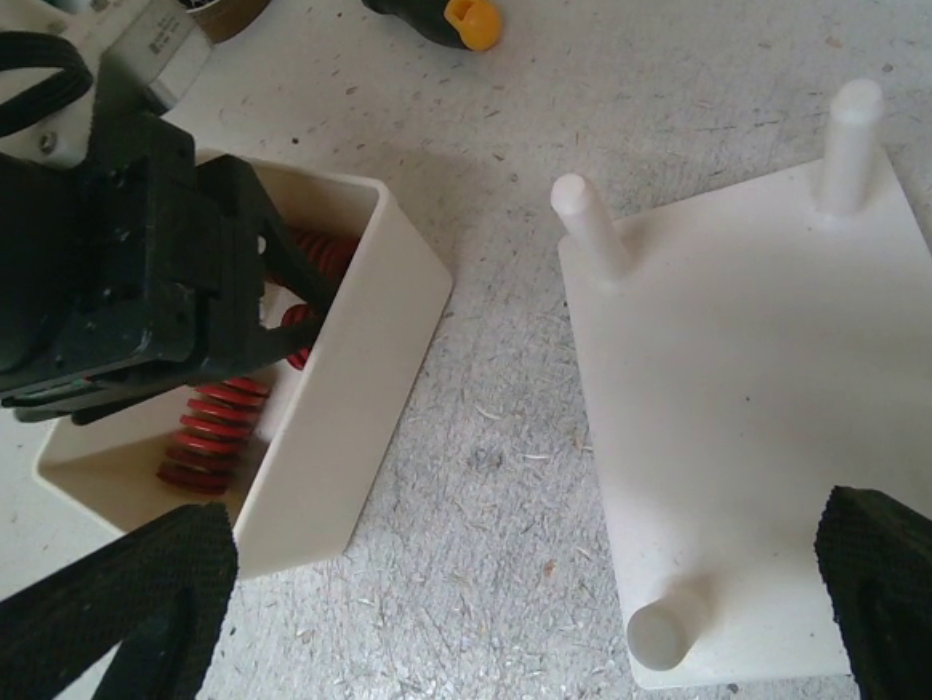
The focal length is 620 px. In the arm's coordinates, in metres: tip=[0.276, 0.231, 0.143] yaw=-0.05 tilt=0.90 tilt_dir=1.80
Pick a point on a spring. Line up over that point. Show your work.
Spring: at (226, 410)
Where the gripper would land: (639, 548)
Error right in the picture ≈ -0.171 m
Error up in the picture ≈ 0.056 m
Picture right, in the arm's axes = (cos(yaw), sin(yaw)) = (cos(-0.05), sin(-0.05)) = (0.999, -0.050)
Picture up, in the arm's axes = (-sin(yaw), cos(yaw)) = (0.050, 0.999)
Move = error right × picture right + error up × picture up = -0.171 × (0.999, -0.050) + 0.056 × (0.050, 0.999) = (-0.168, 0.064) m
New position = tip + move = (0.276, 0.231) + (-0.168, 0.064) = (0.108, 0.295) m
Length of the move = √((-0.168)² + 0.064²) = 0.180 m
Lined up already (within 0.02 m)? 0.180 ≥ 0.02, so no
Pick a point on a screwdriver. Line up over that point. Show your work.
Screwdriver: at (442, 10)
Where the gripper would land: (639, 548)
Error right in the picture ≈ -0.073 m
Error up in the picture ≈ 0.242 m
Picture right, in the arm's axes = (cos(yaw), sin(yaw)) = (cos(-0.05), sin(-0.05)) = (0.999, -0.050)
Picture up, in the arm's axes = (-sin(yaw), cos(yaw)) = (0.050, 0.999)
Move = error right × picture right + error up × picture up = -0.073 × (0.999, -0.050) + 0.242 × (0.050, 0.999) = (-0.061, 0.245) m
New position = tip + move = (0.276, 0.231) + (-0.061, 0.245) = (0.215, 0.476) m
Length of the move = √((-0.061)² + 0.245²) = 0.252 m
Lined up already (within 0.02 m)? 0.252 ≥ 0.02, so no
